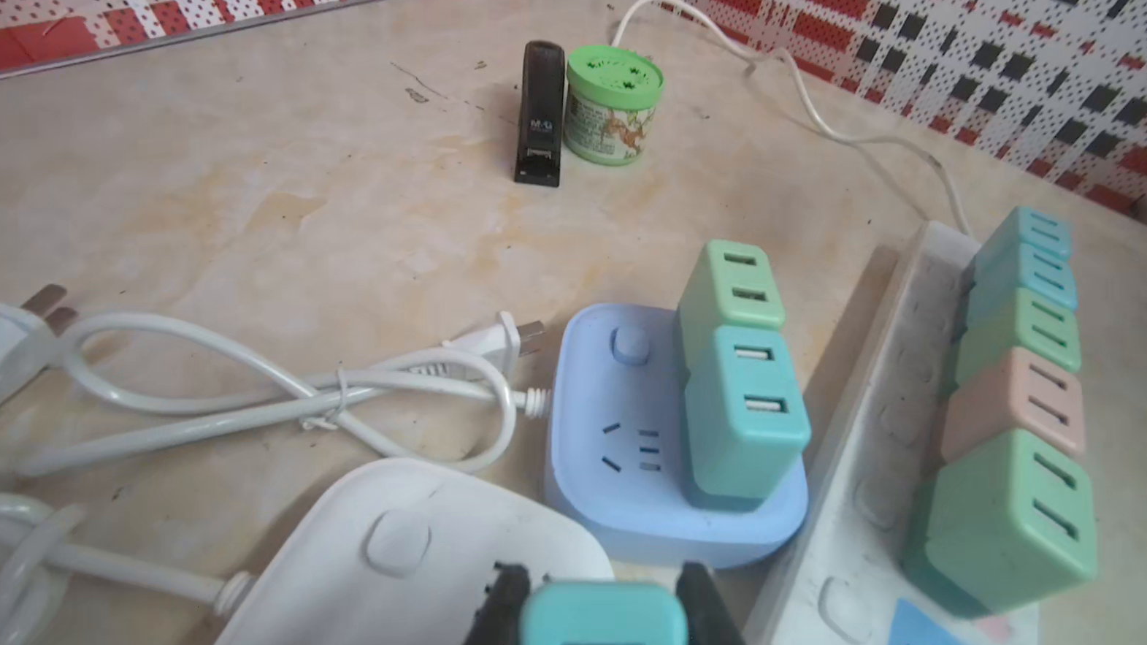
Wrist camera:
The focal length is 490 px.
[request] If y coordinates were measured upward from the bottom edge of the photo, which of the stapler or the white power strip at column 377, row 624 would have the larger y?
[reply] the stapler
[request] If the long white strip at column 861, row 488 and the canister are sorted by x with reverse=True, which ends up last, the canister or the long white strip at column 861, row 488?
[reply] the canister
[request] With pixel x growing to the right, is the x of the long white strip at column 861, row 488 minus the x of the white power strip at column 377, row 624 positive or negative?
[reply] positive
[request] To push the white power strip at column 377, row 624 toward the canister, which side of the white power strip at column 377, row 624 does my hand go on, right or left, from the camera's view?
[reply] left
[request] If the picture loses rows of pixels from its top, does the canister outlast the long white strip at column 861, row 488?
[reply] no
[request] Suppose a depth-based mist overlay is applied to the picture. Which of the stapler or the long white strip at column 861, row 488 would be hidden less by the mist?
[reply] the long white strip
